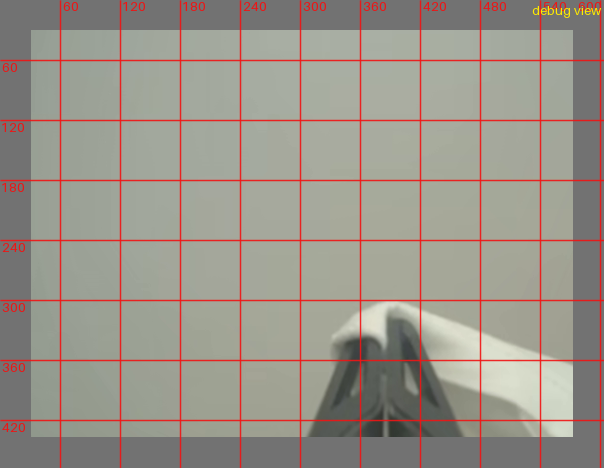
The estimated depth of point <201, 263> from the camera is 32.8 cm.
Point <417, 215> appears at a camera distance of 33.7 cm.
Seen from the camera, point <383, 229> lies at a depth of 33.5 cm.
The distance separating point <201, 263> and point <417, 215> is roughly 15.0 cm.
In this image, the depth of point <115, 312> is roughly 32.5 cm.
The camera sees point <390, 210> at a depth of 33.6 cm.
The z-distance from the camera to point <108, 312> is 32.5 cm.
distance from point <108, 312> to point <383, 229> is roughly 18.7 cm
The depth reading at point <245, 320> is 33.0 cm.
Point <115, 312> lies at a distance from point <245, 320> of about 8.0 cm.
